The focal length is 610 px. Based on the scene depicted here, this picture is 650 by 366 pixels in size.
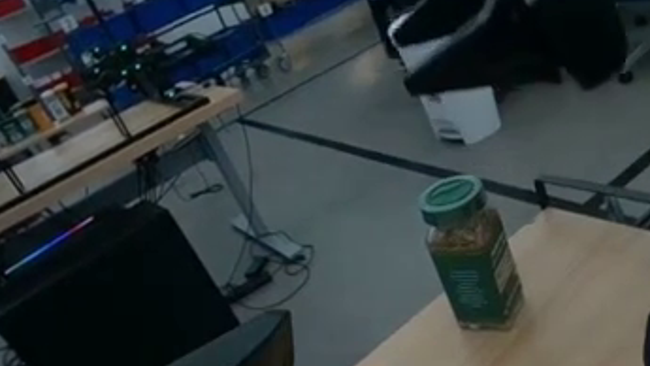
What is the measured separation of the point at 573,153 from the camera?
2511mm

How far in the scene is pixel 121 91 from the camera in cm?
269.3

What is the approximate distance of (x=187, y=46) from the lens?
2.784 metres

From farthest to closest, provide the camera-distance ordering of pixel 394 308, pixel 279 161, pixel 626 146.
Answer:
pixel 279 161
pixel 626 146
pixel 394 308

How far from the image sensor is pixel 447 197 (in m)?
0.400

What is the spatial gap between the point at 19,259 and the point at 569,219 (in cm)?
222.0

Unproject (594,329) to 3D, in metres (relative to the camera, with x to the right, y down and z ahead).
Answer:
(0.180, 0.097, 0.381)

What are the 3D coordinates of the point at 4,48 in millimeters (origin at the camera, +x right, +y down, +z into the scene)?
(-2428, -1019, 5210)

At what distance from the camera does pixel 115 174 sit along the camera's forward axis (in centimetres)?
254.5

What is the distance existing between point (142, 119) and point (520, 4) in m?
2.341

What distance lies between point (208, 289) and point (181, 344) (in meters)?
0.206

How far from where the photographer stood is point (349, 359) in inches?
76.08

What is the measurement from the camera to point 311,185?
130.04 inches

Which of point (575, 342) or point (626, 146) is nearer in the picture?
point (575, 342)

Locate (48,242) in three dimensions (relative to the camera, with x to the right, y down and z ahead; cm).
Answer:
(-96.5, 21.7, 231.0)

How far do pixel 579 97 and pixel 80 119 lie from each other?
2247mm

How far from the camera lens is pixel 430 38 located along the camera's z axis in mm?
394

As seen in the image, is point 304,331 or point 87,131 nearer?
point 304,331

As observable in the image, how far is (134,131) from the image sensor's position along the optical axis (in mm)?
2384

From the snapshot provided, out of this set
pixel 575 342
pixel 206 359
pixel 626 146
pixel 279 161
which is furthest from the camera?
pixel 279 161

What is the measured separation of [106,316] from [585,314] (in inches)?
73.18

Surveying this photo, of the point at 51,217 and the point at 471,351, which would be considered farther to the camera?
the point at 51,217

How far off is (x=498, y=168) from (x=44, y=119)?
5.852 feet
